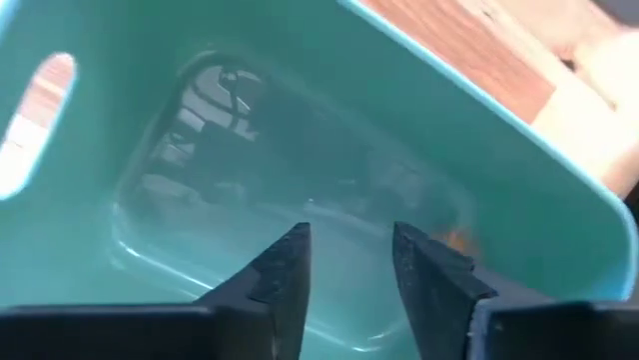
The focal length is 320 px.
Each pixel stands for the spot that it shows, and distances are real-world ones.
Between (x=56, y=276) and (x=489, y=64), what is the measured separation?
0.728 ft

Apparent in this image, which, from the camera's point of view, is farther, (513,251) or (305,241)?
(513,251)

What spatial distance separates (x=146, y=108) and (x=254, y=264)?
10.6 cm

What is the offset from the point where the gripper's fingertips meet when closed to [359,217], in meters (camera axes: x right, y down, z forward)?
(0.008, 0.001, 0.067)

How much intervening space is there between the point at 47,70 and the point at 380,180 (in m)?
0.17

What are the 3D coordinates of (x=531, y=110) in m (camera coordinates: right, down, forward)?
(0.119, -0.040, 0.185)

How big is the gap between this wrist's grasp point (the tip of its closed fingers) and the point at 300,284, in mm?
34

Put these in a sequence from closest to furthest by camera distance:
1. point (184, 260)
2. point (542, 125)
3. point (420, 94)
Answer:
point (420, 94)
point (184, 260)
point (542, 125)

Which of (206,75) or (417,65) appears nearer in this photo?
(417,65)

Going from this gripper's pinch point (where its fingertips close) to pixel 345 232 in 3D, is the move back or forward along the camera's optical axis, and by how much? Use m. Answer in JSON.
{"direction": "forward", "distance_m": 0.068}

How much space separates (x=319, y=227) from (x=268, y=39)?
0.311ft

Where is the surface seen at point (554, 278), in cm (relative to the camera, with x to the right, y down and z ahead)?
(10.0, 4.2, 14.0)

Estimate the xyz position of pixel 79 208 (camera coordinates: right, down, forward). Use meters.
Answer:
(-0.100, 0.011, 0.131)

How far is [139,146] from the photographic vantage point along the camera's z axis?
5.85 inches

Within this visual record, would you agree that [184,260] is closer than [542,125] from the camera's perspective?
Yes

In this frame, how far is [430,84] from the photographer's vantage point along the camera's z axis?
0.325ft

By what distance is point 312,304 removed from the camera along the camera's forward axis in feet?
0.60

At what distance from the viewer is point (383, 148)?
0.17 m

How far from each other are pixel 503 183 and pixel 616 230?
0.142 feet

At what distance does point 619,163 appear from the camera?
201mm

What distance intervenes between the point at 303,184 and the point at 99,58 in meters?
0.10

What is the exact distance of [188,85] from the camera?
0.491 ft

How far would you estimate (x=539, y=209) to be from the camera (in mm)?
140

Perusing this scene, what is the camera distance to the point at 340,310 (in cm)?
18.8

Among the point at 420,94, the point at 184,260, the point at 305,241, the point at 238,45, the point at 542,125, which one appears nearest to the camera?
the point at 305,241

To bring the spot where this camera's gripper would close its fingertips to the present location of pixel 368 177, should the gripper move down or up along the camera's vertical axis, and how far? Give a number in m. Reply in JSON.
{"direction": "up", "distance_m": 0.020}

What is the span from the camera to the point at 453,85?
0.302 feet
